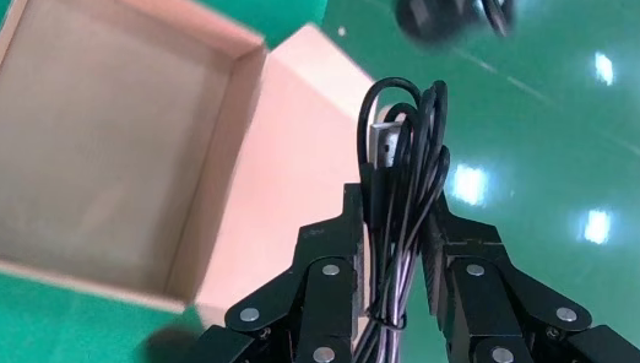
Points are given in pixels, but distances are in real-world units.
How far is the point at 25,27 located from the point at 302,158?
242 millimetres

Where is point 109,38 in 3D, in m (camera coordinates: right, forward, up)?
(-0.169, 0.449, 0.115)

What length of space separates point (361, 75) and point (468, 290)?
0.464 metres

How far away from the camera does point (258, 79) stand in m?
0.464

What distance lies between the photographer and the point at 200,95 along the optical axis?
48.3 centimetres

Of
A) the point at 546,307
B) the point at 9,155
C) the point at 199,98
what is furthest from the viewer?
the point at 199,98

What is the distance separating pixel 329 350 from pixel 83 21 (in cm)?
42.8

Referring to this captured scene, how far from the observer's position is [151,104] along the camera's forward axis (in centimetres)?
46.1

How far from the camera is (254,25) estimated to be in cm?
52.2

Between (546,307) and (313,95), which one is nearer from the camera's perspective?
(546,307)

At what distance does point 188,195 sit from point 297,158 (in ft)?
0.343

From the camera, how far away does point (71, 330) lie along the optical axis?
16.50 inches

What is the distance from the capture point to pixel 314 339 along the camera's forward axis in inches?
3.52

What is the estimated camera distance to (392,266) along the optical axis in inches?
5.51

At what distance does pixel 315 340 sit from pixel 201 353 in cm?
1.9

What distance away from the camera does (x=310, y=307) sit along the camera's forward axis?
9.9 cm

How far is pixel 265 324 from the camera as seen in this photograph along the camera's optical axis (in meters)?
0.098

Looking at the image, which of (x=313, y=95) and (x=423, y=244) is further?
(x=313, y=95)

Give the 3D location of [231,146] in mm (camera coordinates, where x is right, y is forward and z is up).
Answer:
(-73, 456, 29)

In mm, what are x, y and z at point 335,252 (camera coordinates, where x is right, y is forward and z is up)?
(4, 118, -16)

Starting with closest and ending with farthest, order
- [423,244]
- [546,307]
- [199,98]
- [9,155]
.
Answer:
[546,307] < [423,244] < [9,155] < [199,98]

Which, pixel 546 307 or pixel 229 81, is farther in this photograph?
pixel 229 81

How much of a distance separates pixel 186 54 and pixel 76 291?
0.708ft
